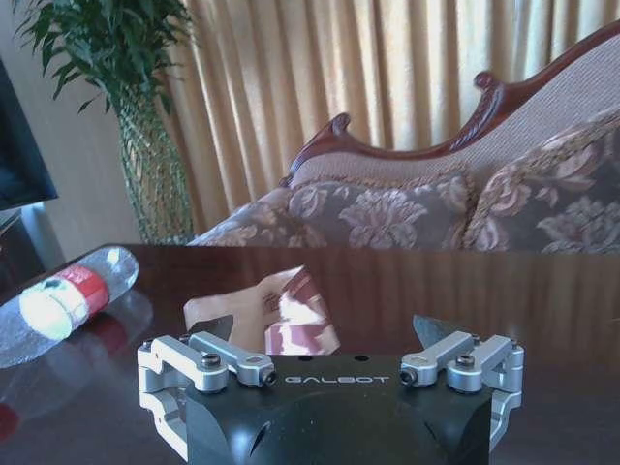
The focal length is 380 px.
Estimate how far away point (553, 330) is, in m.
0.278
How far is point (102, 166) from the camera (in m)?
2.590
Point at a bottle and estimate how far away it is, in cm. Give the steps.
Location: (68, 299)
Edges: (45, 279), (78, 328)
Span in pixels = √((78 − 45)² + (328 − 279)²) = 59 px
Real span ≈ 6.0 cm
Depth = focal length × real span ÷ span in pixels = 380 × 6.0 ÷ 59 = 38.6 cm
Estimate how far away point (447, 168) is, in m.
1.412
